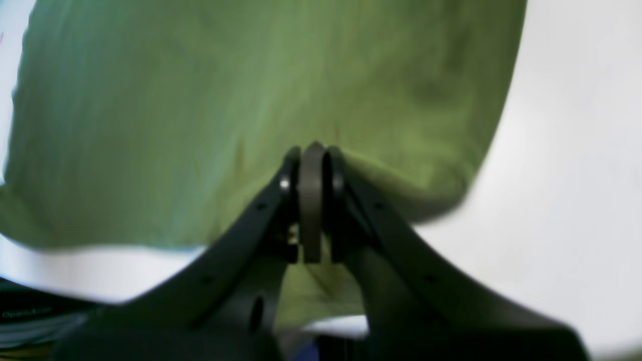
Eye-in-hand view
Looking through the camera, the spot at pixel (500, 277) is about 18.7 centimetres away.
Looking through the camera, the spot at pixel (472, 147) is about 20.0 centimetres away.
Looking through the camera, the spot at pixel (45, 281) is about 34.5 centimetres away.
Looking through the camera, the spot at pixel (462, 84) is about 20.6 centimetres away.
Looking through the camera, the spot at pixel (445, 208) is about 20.0 centimetres away.
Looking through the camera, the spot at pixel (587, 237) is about 17.4 centimetres away.
